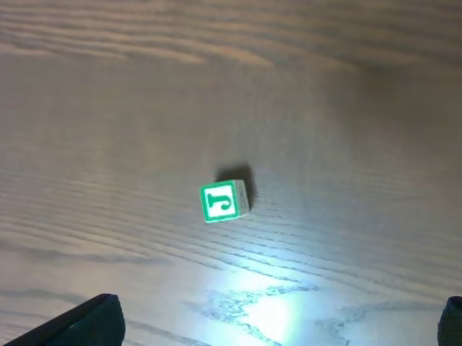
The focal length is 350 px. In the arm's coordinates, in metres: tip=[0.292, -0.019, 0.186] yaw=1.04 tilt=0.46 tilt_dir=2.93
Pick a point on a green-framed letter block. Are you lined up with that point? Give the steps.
Green-framed letter block: at (222, 200)
Going straight down, the gripper lands at: (313, 228)
Offset right in the image: about -0.068 m
Offset up in the image: about 0.024 m
Image right, in the arm's axes = (cos(yaw), sin(yaw)) = (cos(1.04), sin(1.04)) = (0.506, 0.862)
Image up, in the arm's axes = (-sin(yaw), cos(yaw)) = (-0.862, 0.506)
Move = offset right * image right + offset up * image up = -0.068 * (0.506, 0.862) + 0.024 * (-0.862, 0.506) = (-0.055, -0.046) m
New position = tip + move = (0.292, -0.019) + (-0.055, -0.046) = (0.237, -0.065) m
Distance to move = sqrt((-0.055)^2 + (-0.046)^2) = 0.072 m
Lined up (within 0.02 m)? 0.072 >= 0.02, so no
